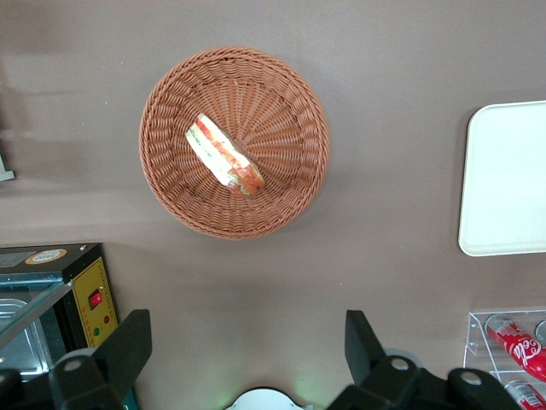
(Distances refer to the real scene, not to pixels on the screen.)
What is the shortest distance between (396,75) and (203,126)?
0.315 metres

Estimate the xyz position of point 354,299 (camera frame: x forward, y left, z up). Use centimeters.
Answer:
(64.1, -15.4, -17.4)

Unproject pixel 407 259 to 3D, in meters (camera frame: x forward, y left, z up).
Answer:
(0.614, -0.246, -0.092)

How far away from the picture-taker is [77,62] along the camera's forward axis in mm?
528

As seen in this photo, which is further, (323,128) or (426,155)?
(426,155)

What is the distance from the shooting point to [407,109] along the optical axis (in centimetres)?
53.7

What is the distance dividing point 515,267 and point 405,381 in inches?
26.12

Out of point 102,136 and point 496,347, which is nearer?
point 102,136

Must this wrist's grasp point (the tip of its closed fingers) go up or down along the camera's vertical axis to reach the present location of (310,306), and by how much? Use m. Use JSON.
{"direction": "down", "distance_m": 0.137}

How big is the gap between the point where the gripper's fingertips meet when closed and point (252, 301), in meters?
0.502

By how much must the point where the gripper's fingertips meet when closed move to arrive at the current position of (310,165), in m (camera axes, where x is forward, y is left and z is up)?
(0.367, -0.069, 0.123)

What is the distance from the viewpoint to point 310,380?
0.700 metres

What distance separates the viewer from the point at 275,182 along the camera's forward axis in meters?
0.565

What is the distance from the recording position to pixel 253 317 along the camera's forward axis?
25.93 inches

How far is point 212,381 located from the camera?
27.86 inches

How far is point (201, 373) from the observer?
70.2 cm

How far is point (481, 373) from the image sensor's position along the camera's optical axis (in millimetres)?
96

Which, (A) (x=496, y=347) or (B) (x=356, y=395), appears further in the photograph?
(A) (x=496, y=347)

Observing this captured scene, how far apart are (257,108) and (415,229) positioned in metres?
0.350

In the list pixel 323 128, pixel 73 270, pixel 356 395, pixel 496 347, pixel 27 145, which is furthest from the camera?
pixel 496 347

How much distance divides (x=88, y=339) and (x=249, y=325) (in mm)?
287

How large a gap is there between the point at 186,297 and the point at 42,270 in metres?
0.246

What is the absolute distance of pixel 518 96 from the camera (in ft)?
1.728

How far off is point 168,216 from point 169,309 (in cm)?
19.6

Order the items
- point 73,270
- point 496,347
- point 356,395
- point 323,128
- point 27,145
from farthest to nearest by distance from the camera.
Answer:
point 496,347
point 27,145
point 73,270
point 323,128
point 356,395

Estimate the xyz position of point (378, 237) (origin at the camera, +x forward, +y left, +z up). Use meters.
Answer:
(0.603, -0.188, -0.052)

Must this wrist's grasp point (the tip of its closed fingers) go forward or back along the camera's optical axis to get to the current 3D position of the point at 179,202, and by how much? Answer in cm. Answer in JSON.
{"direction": "forward", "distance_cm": 38.4}
